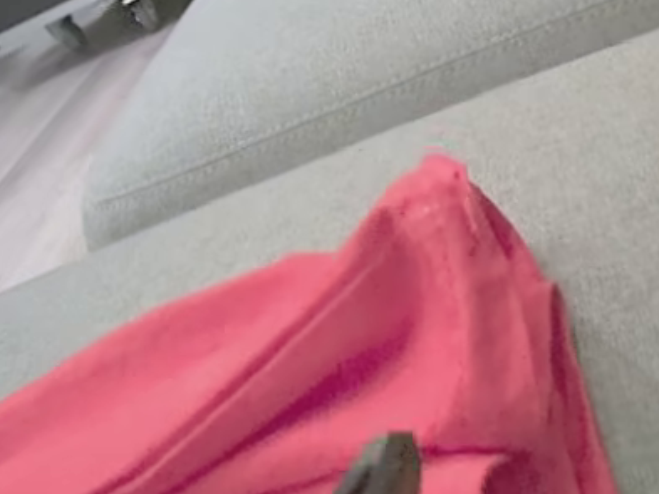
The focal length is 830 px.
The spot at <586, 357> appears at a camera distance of 17.6 cm.
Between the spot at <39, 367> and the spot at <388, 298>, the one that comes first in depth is the spot at <388, 298>.
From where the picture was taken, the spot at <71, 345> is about 30.9 cm away.
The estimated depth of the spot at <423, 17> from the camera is 53.6 cm.
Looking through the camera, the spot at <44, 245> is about 169.1 cm away.
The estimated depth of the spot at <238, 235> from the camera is 32.7 cm.
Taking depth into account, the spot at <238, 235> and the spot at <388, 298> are 15.4 cm apart.
